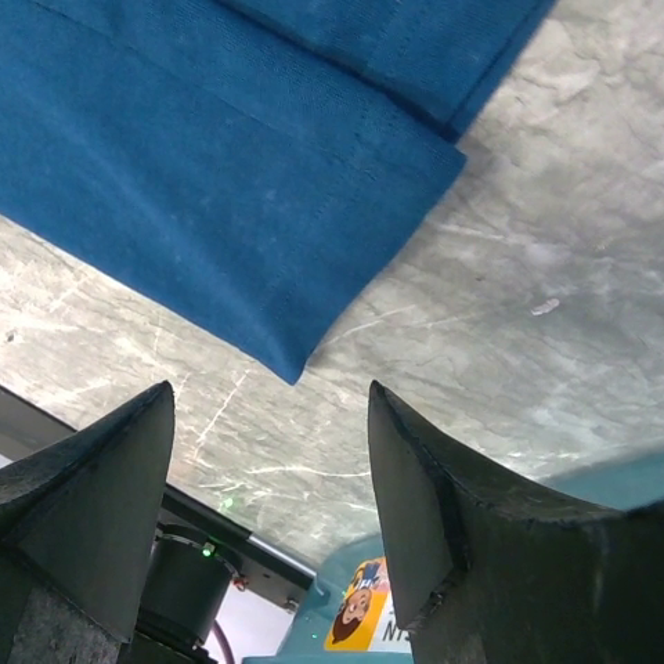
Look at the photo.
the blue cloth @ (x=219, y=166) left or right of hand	Left
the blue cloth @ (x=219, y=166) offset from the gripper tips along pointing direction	6 cm
